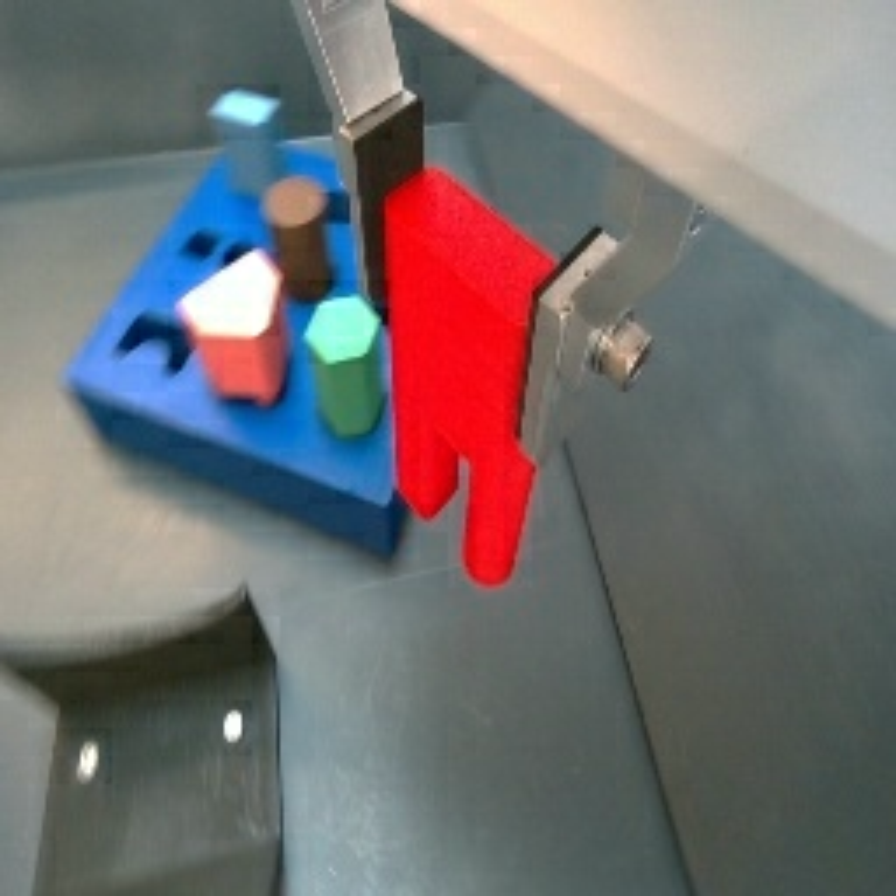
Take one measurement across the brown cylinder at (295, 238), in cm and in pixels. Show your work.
True size ≈ 3.2 cm
Endpoints: (274, 240), (323, 236)
Apparent size = √((323 - 274)² + (240 - 236)²) = 49 px
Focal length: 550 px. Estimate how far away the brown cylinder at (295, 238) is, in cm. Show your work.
Distance from the camera = focal length × true size / apparent size = 550 × 3.2 / 49 = 35.9 cm
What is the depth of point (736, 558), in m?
0.29
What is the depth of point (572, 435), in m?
0.39
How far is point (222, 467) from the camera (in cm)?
35.4
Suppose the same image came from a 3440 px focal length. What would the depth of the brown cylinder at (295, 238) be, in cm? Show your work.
Distance from the camera = focal length × true size / apparent size = 3440 × 3.2 / 49 = 224.7 cm
